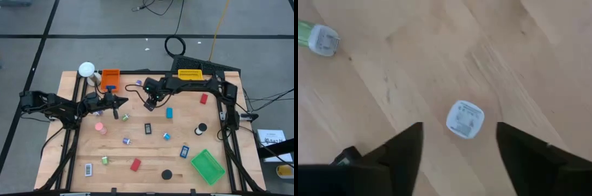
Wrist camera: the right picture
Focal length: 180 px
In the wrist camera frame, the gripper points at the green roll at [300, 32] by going up.
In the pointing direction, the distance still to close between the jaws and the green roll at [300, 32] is 7.8 centimetres.
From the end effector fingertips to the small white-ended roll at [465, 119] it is 4.4 centimetres.
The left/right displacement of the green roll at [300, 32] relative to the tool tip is 14.2 centimetres to the left.
